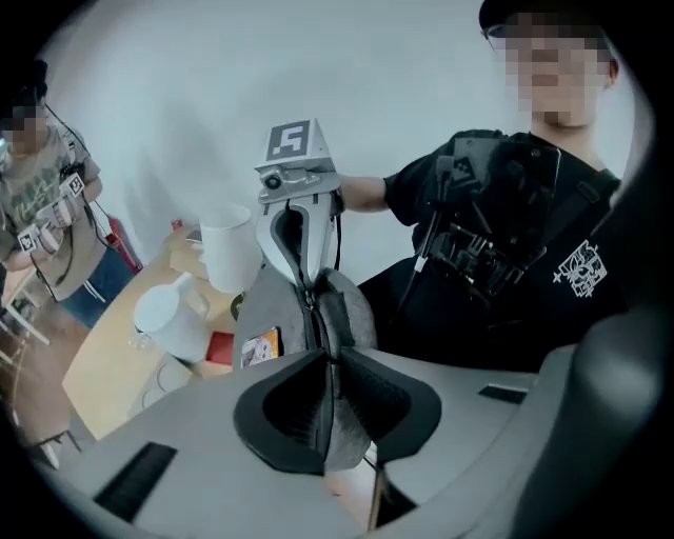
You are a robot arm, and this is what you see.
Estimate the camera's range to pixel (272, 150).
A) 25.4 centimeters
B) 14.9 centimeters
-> B
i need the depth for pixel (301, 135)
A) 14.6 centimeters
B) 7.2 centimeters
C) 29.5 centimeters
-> A
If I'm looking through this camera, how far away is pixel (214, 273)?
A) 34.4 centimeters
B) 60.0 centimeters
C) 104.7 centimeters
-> A
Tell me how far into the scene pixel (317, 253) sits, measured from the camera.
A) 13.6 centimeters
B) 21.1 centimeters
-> A
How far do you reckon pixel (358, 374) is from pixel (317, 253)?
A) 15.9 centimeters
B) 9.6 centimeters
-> B
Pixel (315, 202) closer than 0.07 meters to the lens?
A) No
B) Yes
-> A
